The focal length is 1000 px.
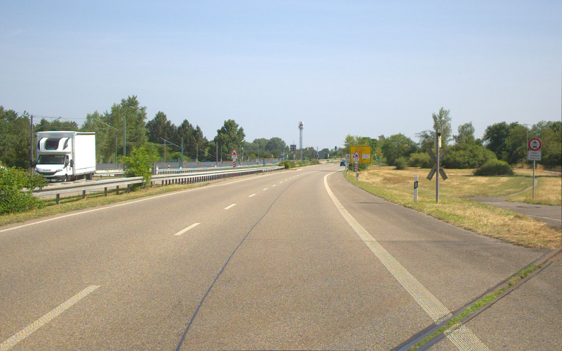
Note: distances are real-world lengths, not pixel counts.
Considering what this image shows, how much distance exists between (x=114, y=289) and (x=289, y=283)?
1984 mm

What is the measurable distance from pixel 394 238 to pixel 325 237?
122cm

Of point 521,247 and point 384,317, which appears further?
point 521,247

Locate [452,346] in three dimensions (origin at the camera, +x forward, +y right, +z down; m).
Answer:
(7.80, 1.35, 1.35)

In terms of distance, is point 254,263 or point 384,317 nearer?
point 384,317

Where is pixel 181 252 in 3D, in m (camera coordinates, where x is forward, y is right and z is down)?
(14.70, -1.43, 1.17)

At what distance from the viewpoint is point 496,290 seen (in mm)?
11052

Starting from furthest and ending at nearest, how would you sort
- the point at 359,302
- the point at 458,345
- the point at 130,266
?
1. the point at 130,266
2. the point at 359,302
3. the point at 458,345

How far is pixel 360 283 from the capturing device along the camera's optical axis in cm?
1150

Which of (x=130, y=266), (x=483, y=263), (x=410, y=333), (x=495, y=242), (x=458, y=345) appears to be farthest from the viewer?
(x=495, y=242)

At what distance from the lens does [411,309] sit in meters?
9.57

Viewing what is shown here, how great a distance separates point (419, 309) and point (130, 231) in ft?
32.4

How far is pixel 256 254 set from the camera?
574 inches

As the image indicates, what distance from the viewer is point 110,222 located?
21195 millimetres

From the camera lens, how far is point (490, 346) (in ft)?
25.6

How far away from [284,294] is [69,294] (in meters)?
2.23

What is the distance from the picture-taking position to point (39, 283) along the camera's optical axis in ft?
37.0

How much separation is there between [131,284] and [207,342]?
11.5ft

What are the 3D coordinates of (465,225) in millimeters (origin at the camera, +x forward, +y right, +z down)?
(21374, 3980, 1143)

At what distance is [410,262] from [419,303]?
3758 mm

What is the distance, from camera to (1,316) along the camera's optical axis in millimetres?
8978

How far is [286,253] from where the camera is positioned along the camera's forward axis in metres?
14.9

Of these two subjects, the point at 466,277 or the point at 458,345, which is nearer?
the point at 458,345
